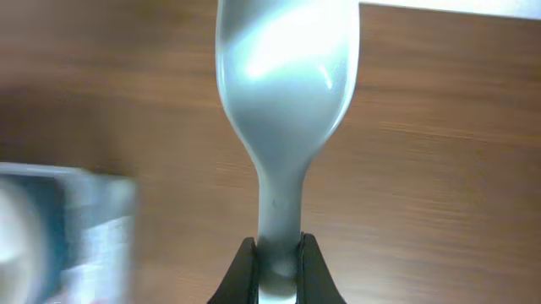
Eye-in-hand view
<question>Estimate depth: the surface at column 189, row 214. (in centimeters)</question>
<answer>31.7</answer>
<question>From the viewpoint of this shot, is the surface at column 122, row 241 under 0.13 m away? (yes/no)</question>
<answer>no</answer>
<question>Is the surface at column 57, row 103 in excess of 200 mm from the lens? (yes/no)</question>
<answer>yes</answer>
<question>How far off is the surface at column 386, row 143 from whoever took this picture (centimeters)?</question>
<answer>31.1</answer>
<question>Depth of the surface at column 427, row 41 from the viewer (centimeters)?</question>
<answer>31.9</answer>
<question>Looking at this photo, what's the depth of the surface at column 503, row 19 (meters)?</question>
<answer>0.318</answer>
